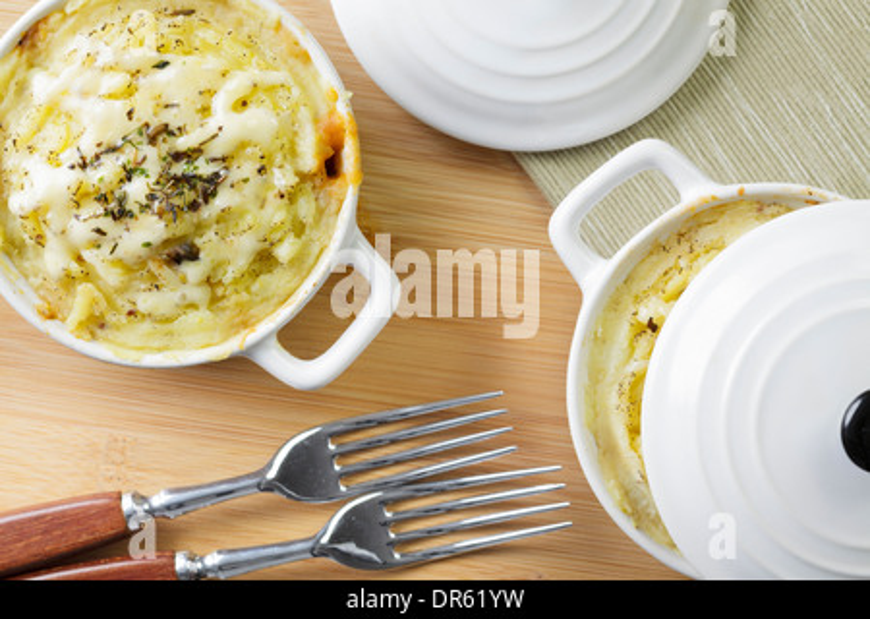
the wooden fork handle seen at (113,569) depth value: 43 cm
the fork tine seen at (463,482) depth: 45 cm
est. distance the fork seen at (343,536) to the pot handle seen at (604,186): 12 cm
